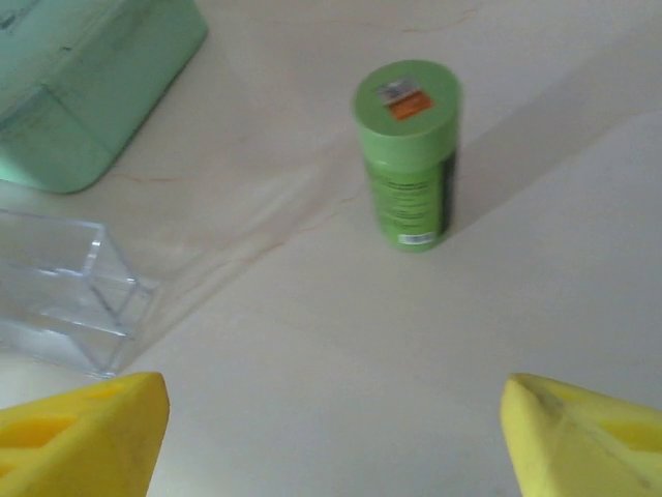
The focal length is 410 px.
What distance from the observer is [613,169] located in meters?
0.258

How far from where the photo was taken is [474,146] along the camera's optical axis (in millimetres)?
291

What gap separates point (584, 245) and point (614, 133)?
9.2 centimetres

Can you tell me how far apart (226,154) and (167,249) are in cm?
9.5

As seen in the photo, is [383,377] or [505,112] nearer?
[383,377]

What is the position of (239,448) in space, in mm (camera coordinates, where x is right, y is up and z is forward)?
(-51, -113, 228)

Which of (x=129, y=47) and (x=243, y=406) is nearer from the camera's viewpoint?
(x=243, y=406)

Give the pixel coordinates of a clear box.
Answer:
(63, 295)

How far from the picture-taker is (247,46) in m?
0.416

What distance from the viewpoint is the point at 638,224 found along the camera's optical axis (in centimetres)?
23.8

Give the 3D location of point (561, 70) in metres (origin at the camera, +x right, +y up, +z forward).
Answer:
(0.177, 0.135, 0.307)

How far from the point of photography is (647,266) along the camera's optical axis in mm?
225

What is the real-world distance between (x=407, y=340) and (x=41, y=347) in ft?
0.857

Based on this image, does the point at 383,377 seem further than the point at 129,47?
No

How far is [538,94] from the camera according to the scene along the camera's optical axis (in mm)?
301

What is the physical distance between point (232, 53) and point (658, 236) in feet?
1.294

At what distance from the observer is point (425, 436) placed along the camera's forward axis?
210 mm

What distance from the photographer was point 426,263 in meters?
0.256
